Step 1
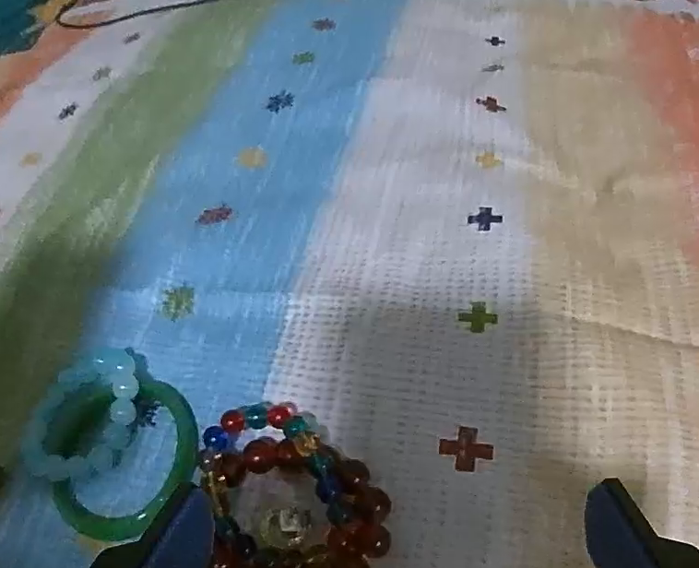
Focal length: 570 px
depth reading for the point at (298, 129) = 35 centimetres
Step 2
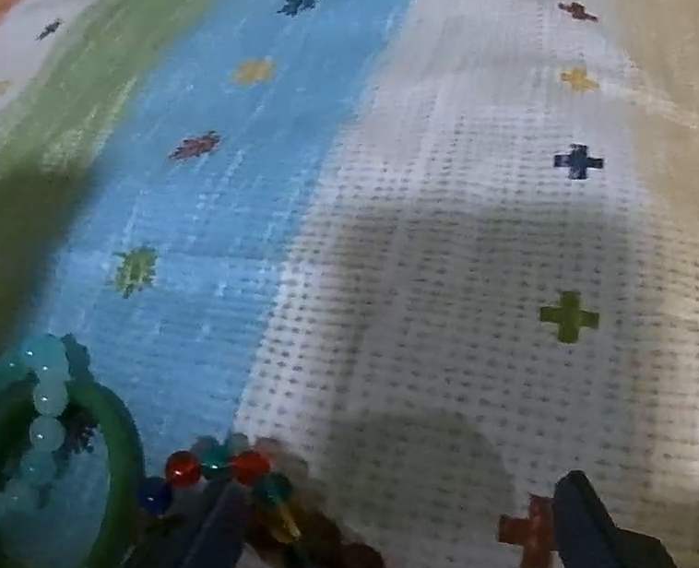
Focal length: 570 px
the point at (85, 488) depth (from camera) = 15 centimetres
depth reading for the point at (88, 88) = 27 centimetres
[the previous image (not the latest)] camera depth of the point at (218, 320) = 26 centimetres
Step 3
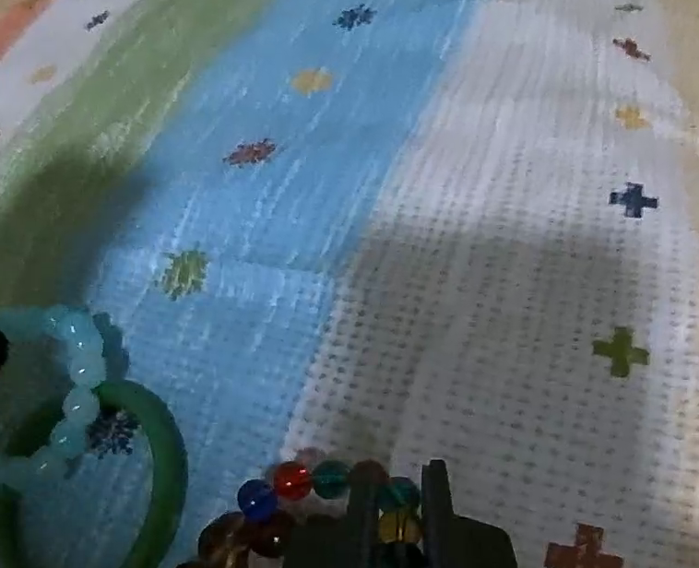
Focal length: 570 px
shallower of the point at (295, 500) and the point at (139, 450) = The point at (295, 500)
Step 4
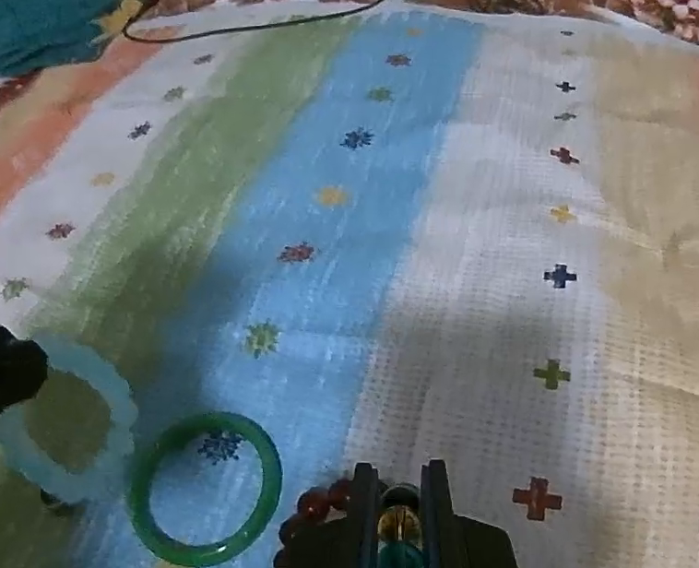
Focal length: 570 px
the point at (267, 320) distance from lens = 29 centimetres
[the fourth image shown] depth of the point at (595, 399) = 23 centimetres
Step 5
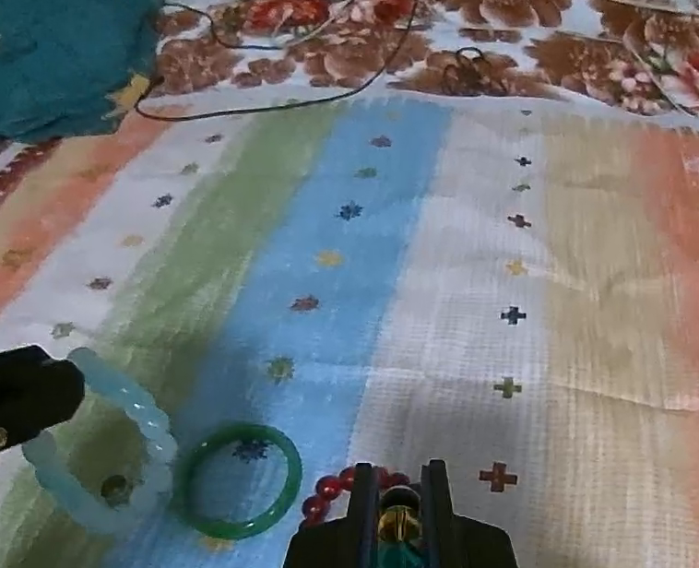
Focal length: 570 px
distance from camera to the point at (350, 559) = 8 centimetres
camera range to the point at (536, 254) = 41 centimetres
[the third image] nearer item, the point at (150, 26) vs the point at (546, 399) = The point at (546, 399)
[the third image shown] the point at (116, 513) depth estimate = 14 centimetres
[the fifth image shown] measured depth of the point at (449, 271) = 41 centimetres
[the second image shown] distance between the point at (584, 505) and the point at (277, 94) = 20 centimetres
